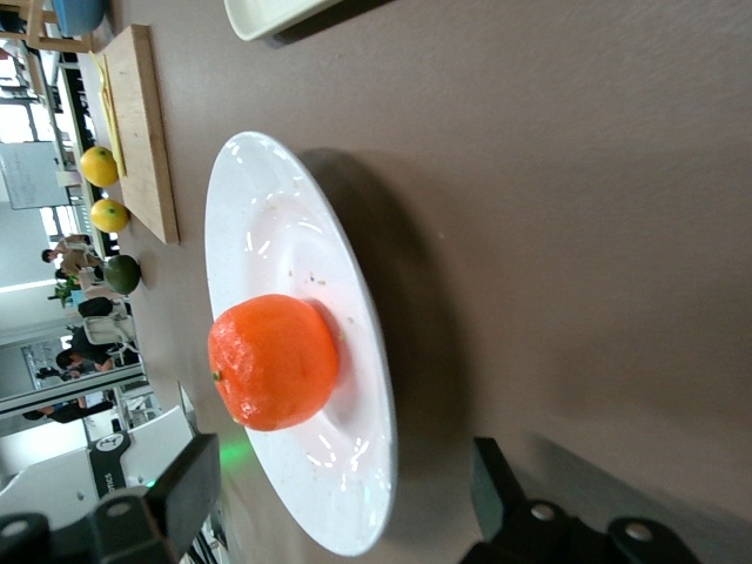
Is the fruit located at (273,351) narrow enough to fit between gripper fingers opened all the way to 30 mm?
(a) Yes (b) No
b
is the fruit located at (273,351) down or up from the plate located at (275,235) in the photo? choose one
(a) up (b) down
b
